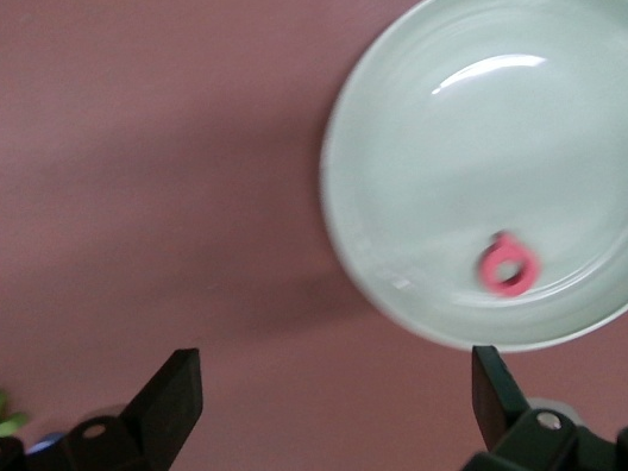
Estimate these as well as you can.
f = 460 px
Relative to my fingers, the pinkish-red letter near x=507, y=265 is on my right.
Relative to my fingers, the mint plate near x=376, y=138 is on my right.
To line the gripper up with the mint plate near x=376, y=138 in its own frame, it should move 1.7 cm right and 7.6 cm up.
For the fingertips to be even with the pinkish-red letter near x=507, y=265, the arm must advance 10.1 cm.
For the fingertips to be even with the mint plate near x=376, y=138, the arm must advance 9.2 cm.
